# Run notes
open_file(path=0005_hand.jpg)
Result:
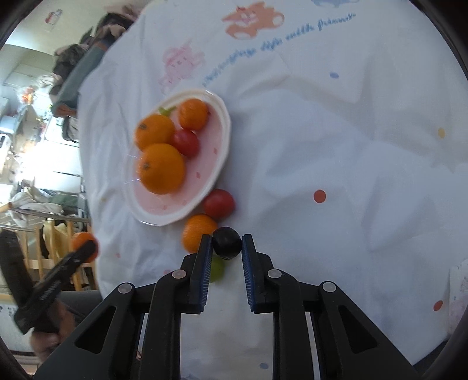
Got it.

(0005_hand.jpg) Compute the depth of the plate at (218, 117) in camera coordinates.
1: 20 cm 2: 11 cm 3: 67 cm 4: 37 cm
1: 20 cm
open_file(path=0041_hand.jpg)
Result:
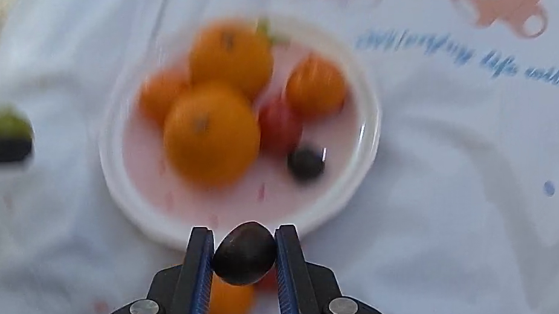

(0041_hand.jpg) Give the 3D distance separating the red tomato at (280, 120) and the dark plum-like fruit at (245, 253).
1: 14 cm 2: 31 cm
1: 14 cm
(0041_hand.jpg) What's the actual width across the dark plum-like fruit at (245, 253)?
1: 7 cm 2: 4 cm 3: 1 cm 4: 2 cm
4: 2 cm
